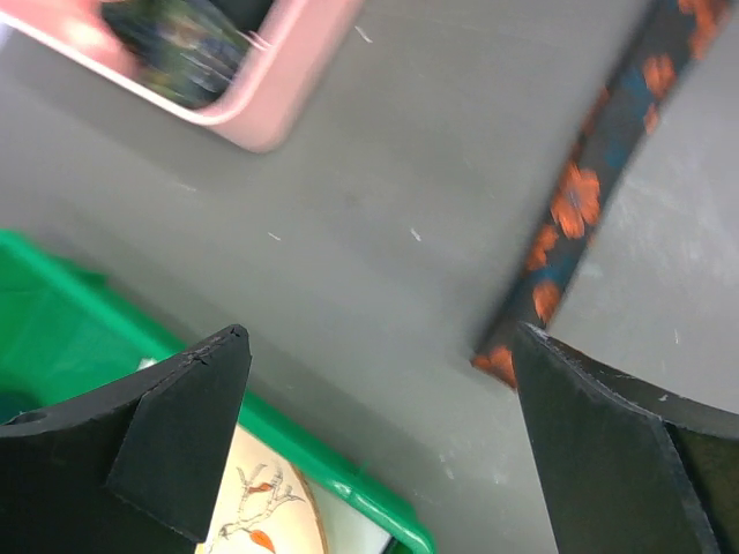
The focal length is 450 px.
If the camera rolled a full turn around its lens axis, which side of the image would the green tray near column 101, row 337 be on, left or right?

left

Is the strip of image to the left of the fabric near column 676, row 35 narrower than the strip to its right?

no

